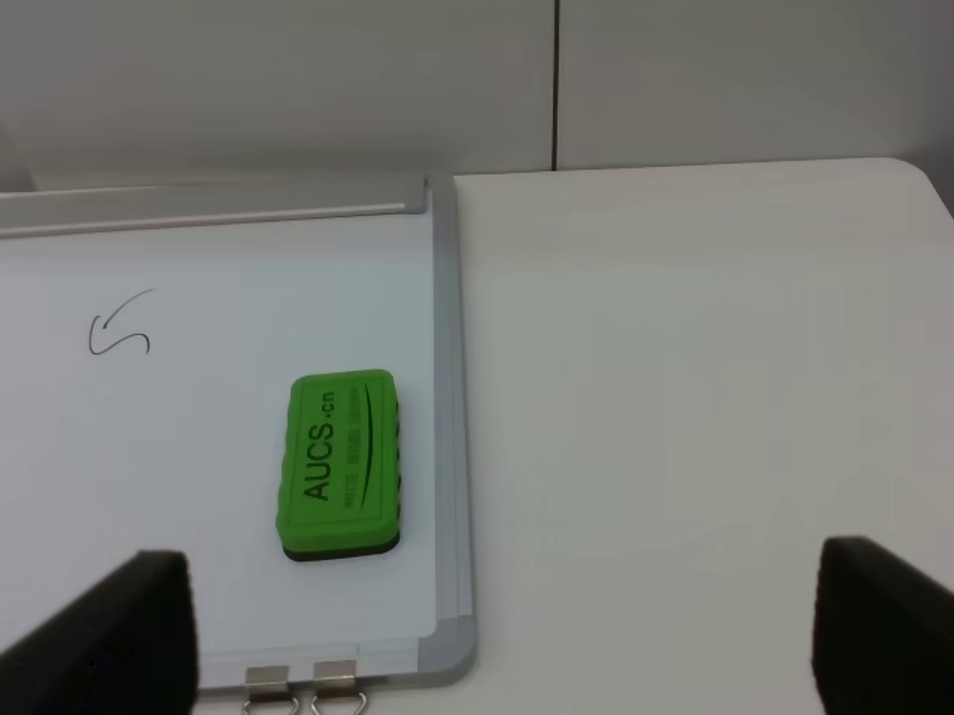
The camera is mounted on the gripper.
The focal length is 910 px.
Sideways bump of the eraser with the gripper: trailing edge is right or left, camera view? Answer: right
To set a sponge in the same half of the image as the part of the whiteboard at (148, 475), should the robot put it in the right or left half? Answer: left
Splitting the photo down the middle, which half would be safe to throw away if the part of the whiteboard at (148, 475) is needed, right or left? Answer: right
